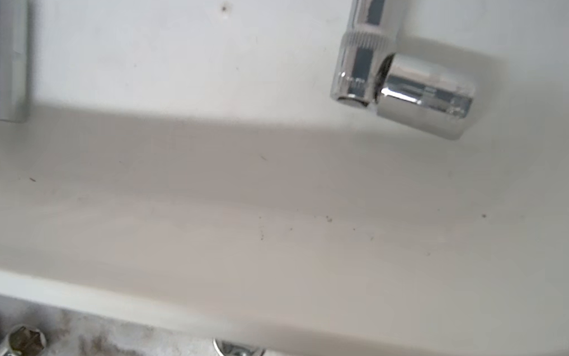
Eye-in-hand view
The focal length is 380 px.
Quick one: depth of the spot at pixel (150, 140)? No need to be exact.
Close to 14 centimetres.
I need to know which is nearer the camera, the spot at pixel (521, 34) or the spot at pixel (152, 78).
The spot at pixel (521, 34) is closer to the camera.
Pick the farther one: the spot at pixel (163, 185) or the spot at pixel (86, 277).
That would be the spot at pixel (163, 185).
From this vantage point, how far off is the spot at pixel (107, 177)? No need to be exact.
15 centimetres from the camera.
Please report the distance between the lens and the spot at pixel (532, 134). No need to be exact.
Its depth is about 11 centimetres.
